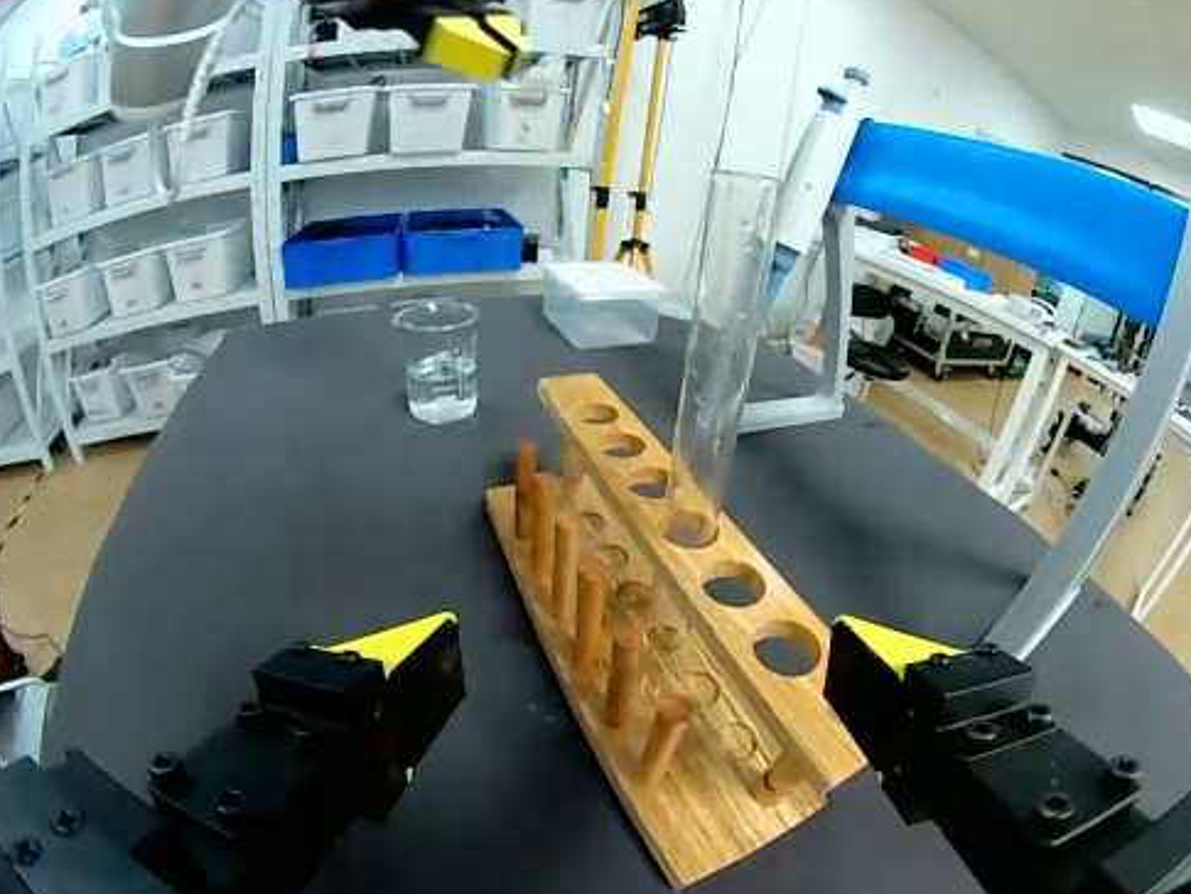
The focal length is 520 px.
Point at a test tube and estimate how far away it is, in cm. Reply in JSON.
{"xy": [740, 212], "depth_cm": 13.2}
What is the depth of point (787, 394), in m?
0.514
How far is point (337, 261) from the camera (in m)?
1.405
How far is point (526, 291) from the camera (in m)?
2.085
